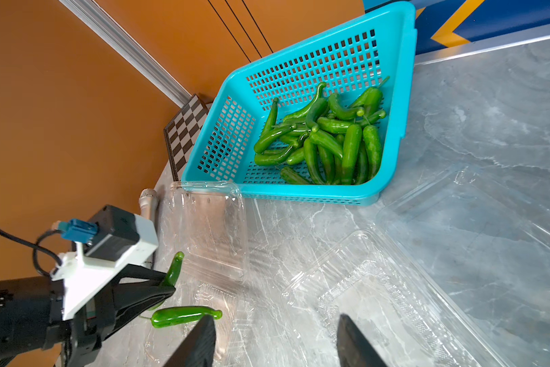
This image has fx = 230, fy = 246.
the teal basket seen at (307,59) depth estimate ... 39.2 centimetres
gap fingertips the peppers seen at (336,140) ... 29.0 centimetres
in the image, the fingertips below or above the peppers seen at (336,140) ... Below
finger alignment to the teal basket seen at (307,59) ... Right by 5.4 centimetres; up by 11.2 centimetres
